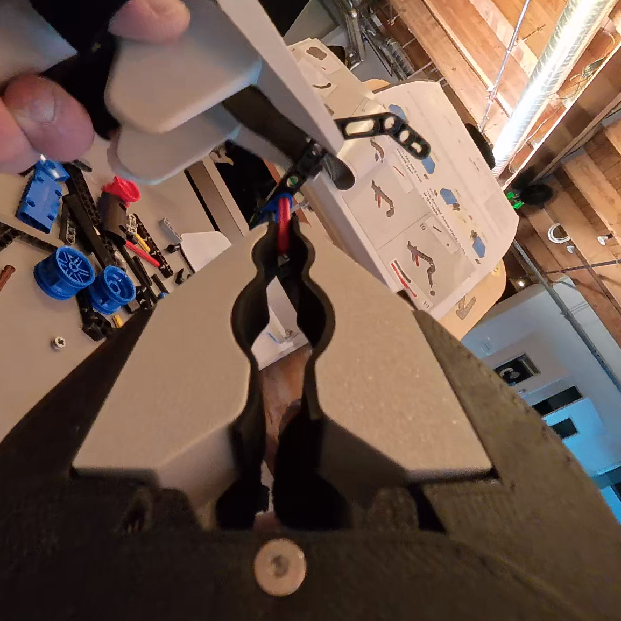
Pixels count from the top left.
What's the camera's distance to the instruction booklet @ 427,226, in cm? Somewhere near 54.3 cm.
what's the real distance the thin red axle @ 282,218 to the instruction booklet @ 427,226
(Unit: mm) Best guess: 444 mm.
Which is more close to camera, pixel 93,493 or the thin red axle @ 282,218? It's pixel 93,493.
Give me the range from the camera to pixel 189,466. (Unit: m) Roughly 0.067 m from the viewpoint.
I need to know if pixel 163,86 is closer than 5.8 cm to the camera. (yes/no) No.
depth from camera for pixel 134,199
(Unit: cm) Pixel 134,199 sits about 39.8 cm away.
